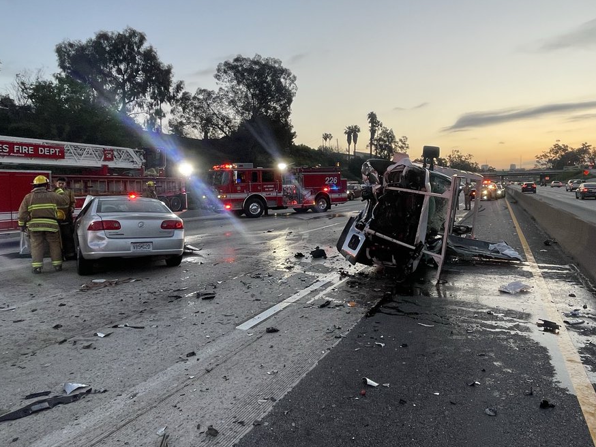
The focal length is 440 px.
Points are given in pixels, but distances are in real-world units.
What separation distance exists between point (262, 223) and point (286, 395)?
49.2ft

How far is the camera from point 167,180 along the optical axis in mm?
20448

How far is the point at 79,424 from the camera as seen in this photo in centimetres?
318

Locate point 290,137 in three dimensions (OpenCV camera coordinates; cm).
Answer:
(-105, -1239, 6315)

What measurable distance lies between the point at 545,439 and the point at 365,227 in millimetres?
5216

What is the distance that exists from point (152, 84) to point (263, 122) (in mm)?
14783

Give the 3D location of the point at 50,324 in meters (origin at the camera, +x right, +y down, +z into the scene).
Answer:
(-2.86, 1.15, 5.41)

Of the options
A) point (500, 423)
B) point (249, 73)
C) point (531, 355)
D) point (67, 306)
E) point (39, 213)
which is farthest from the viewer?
point (249, 73)

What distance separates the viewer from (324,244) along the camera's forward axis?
11.5m

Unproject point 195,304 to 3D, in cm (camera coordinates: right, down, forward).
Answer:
(-136, 108, 611)

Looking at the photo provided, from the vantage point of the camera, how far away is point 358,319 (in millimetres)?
5291

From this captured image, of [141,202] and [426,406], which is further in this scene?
[141,202]

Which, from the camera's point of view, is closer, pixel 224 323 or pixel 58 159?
pixel 224 323

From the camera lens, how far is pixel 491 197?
1222 inches

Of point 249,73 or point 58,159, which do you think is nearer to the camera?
point 58,159

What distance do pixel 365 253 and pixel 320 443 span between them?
511 centimetres

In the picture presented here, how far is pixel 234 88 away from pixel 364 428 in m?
62.6

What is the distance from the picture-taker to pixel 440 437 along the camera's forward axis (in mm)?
2856

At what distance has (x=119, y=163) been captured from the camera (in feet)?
59.3

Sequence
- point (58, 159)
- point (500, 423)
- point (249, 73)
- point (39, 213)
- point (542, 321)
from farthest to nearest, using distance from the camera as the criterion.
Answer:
point (249, 73), point (58, 159), point (39, 213), point (542, 321), point (500, 423)

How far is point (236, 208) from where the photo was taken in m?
21.8

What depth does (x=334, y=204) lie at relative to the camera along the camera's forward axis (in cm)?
2718

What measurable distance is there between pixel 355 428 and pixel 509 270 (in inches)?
250
